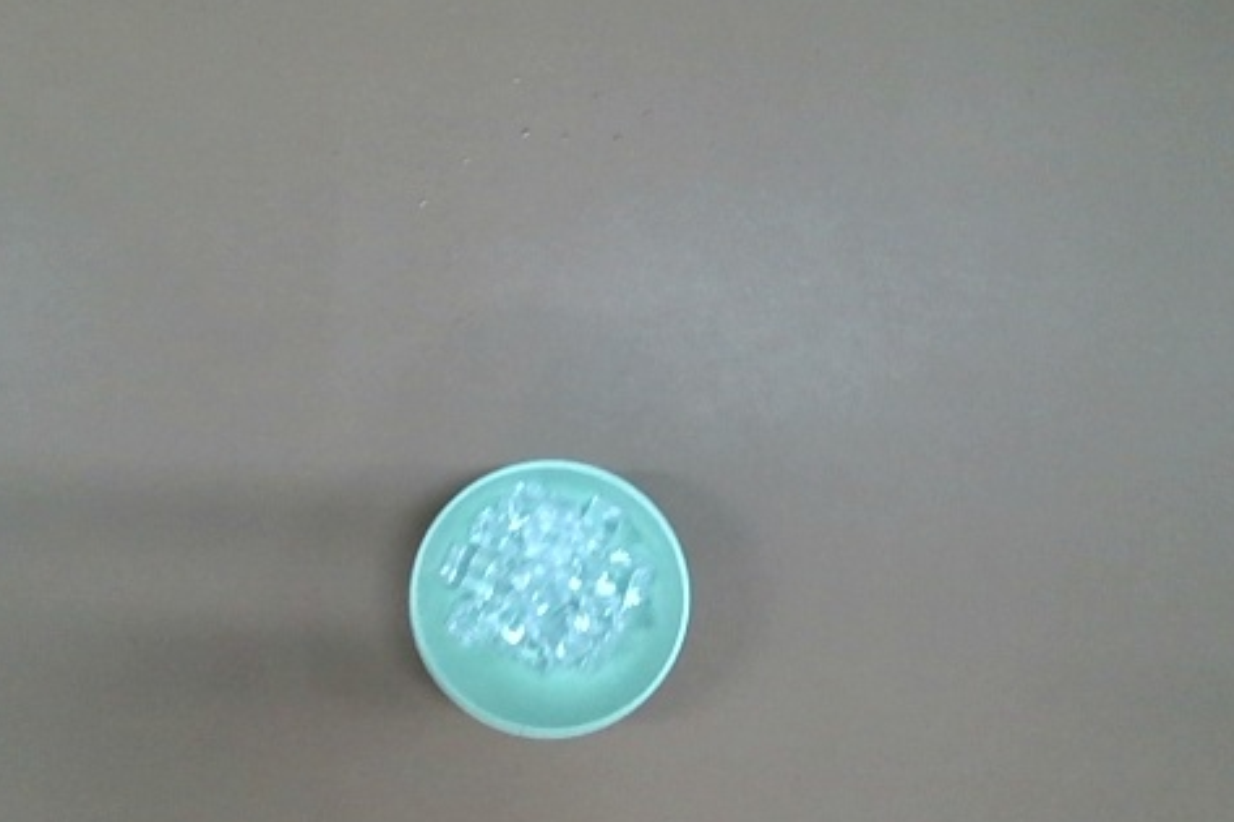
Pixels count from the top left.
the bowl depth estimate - 512 mm
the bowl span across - 136 mm
